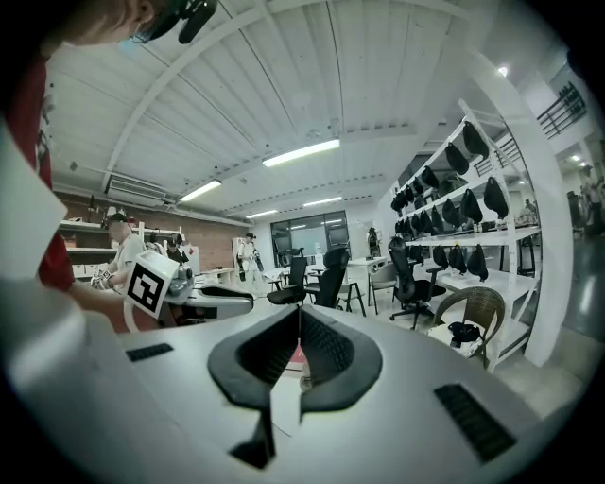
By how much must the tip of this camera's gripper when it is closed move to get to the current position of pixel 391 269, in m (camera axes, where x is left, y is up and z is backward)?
(-1.242, -0.411, -1.665)

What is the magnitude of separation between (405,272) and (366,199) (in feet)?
11.545

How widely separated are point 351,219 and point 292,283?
3075 mm

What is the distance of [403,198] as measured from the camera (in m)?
1.846

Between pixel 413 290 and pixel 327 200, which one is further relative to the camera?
pixel 327 200

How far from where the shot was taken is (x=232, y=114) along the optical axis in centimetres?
137.8

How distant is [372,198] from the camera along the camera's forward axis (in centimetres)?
440.1

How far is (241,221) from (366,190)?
14.319 feet

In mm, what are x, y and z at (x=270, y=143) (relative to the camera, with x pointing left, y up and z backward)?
(519, 1517, -2055)

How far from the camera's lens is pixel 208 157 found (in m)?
2.054

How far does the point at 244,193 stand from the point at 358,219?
11.746 ft

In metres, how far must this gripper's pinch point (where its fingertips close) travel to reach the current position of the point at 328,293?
1.075

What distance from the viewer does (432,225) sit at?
47.16 inches

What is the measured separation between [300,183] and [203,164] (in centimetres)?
231.7

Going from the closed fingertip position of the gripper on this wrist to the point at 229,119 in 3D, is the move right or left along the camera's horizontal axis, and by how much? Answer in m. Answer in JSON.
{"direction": "left", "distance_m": 0.955}

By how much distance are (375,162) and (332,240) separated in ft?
8.382

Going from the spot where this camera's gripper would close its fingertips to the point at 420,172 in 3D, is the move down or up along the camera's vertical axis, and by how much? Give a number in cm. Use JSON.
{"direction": "up", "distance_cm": 79.6}

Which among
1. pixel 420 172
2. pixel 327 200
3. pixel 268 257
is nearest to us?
pixel 420 172

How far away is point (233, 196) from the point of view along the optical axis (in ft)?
12.416

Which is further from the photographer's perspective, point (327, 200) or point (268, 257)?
point (268, 257)

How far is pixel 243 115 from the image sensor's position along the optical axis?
1436 mm

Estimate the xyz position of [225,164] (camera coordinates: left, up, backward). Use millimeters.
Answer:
(1481, 1372, -2379)

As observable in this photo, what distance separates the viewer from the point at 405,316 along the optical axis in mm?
1598

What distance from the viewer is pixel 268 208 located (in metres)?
4.581

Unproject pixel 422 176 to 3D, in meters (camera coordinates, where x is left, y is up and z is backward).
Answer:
(-1.272, 0.643, -1.197)

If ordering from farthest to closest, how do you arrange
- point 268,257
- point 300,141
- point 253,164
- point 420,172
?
point 268,257 > point 253,164 > point 300,141 > point 420,172

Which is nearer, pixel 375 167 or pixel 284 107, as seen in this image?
pixel 284 107
